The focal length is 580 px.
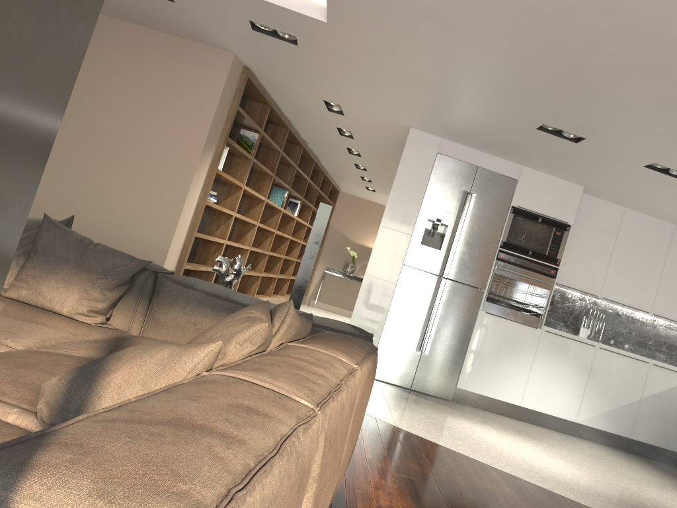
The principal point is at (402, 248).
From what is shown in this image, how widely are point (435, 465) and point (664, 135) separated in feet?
8.90

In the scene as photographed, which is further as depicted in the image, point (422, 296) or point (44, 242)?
point (422, 296)

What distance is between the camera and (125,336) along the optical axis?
2.54 metres

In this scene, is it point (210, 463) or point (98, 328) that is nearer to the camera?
point (210, 463)

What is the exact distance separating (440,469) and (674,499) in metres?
2.29

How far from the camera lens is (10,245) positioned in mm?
280

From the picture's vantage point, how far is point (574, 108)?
408 cm

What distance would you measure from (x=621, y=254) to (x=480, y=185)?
180cm

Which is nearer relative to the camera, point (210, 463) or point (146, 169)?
point (210, 463)

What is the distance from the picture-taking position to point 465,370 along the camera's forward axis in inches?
230

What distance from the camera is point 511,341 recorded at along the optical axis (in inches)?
232

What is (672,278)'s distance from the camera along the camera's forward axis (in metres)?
6.40

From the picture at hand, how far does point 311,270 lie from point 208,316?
74 centimetres

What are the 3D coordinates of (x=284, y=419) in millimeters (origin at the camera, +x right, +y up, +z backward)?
(-214, -310, -1054)

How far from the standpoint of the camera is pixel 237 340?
5.27ft

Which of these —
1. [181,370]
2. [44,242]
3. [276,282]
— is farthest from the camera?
[276,282]

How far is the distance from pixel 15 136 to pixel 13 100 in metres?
0.02

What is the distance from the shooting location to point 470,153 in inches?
232

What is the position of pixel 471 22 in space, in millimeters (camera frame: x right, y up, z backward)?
(391, 1282, -3300)

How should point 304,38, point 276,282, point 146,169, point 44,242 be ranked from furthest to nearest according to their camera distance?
point 276,282 > point 146,169 > point 304,38 > point 44,242

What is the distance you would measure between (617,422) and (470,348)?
68.6 inches

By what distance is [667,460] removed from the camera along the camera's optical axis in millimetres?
6108

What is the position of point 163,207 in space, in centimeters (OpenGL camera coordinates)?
(-210, 36, -512)
